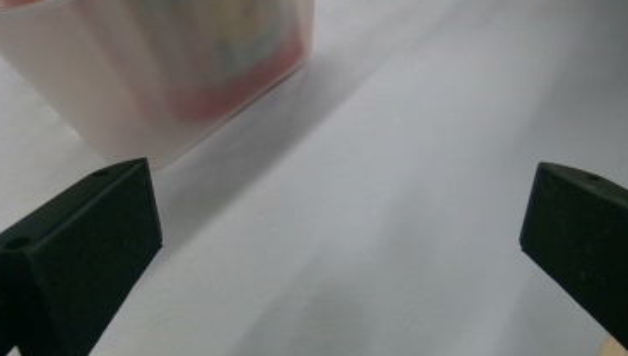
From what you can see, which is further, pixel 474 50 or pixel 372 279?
pixel 474 50

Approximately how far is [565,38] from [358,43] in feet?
0.419

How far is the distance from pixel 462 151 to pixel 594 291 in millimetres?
117

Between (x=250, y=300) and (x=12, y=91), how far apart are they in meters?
0.206

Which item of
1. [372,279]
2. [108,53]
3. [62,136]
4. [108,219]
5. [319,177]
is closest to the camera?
[108,219]

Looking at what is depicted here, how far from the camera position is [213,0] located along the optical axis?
0.146 metres

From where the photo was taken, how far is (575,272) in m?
0.078

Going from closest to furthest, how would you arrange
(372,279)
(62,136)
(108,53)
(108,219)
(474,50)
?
(108,219), (108,53), (372,279), (62,136), (474,50)

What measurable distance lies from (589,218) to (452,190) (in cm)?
9.7

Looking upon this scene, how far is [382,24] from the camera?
0.243 meters

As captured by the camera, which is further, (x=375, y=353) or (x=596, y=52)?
(x=596, y=52)

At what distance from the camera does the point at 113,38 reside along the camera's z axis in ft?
0.412

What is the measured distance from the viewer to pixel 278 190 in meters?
0.175

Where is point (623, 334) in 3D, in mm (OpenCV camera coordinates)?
(58, 29, 68)

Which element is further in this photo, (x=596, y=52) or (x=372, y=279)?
(x=596, y=52)

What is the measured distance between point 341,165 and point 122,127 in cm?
9.9

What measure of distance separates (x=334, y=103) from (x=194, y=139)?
0.077 metres

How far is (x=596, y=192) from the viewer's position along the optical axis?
7.2 centimetres

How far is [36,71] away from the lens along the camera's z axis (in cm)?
12.4

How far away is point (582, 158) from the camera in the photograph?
0.581 feet

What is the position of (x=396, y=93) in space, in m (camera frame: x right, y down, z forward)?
(0.046, -0.047, 0.208)

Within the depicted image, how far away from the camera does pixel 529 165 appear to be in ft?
0.577

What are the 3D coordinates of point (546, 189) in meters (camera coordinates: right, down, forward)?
(0.054, 0.003, 0.085)
